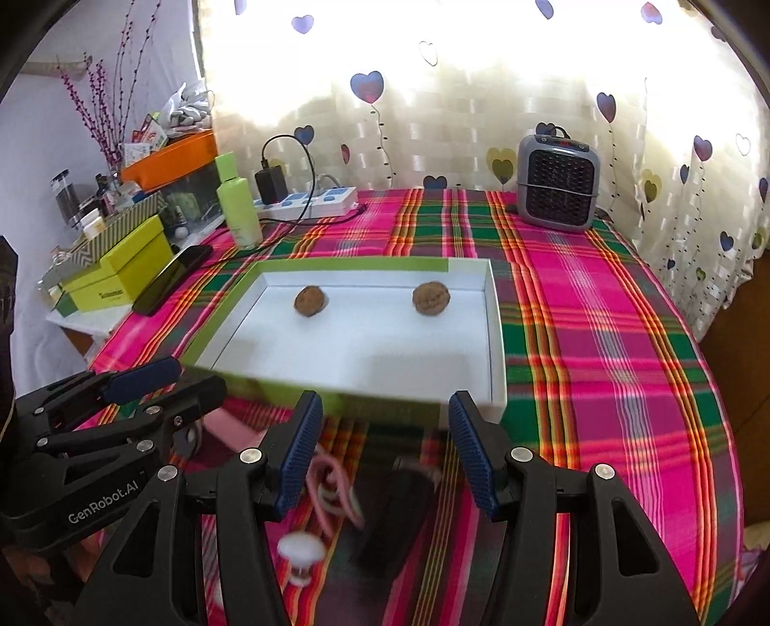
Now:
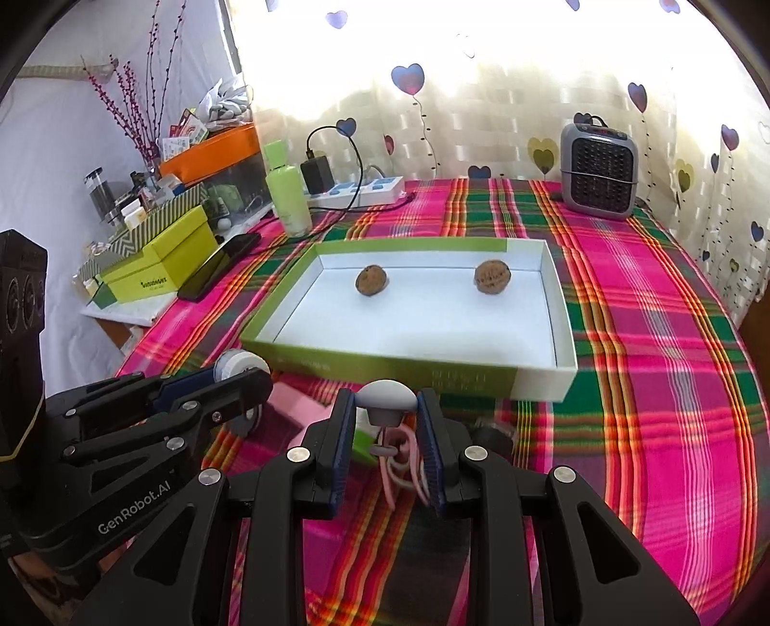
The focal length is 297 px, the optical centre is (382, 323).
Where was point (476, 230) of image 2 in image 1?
[423, 246]
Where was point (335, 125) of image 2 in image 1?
[291, 134]
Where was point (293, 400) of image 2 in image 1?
[230, 425]
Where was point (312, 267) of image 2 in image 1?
[254, 285]
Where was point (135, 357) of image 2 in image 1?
[93, 371]
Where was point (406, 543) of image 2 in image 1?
[335, 567]
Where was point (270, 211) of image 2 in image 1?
[225, 220]
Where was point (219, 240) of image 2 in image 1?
[175, 250]
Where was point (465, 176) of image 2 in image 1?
[420, 186]
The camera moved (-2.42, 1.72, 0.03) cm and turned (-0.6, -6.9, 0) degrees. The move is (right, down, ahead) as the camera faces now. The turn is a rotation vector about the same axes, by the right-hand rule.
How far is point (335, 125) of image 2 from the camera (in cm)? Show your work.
In image 1: (291, 134)
Lens distortion: too large to triangulate
Estimated depth ≈ 52.9 cm
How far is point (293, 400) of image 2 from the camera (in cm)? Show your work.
In image 1: (230, 425)
Lens distortion: too large to triangulate
Estimated depth ≈ 18.3 cm
